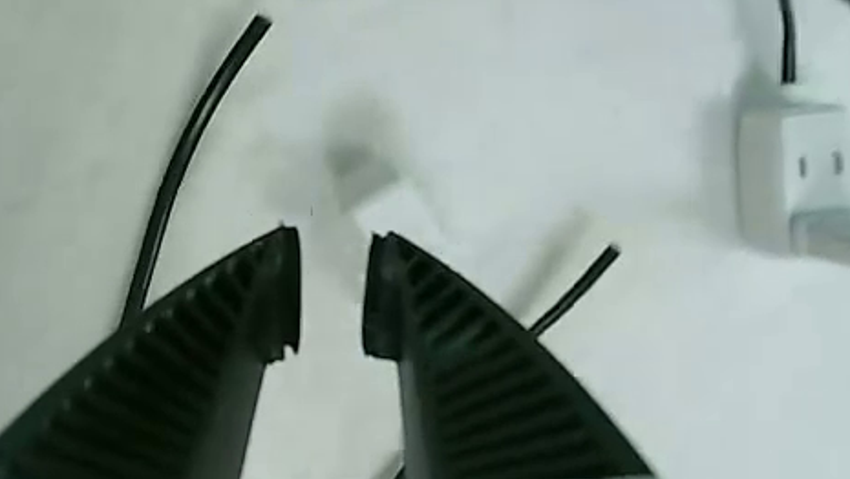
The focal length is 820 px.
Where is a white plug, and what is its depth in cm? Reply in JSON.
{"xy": [797, 152], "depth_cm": 27.3}
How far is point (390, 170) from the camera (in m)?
0.255
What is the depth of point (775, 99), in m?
0.276
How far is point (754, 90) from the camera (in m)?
0.274
